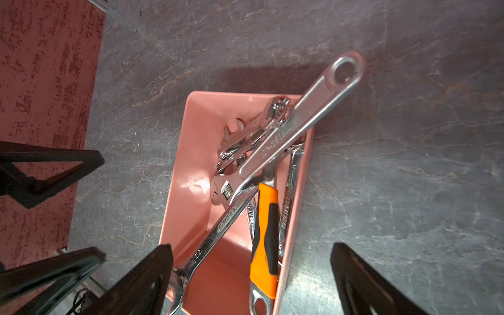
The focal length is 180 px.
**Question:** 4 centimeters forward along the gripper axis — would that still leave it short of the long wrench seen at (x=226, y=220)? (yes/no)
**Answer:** yes

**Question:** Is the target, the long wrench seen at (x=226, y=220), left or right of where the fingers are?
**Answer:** left

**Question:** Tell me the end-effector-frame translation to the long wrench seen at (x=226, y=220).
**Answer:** left 2.9 centimeters / down 8.1 centimeters / forward 10.2 centimeters

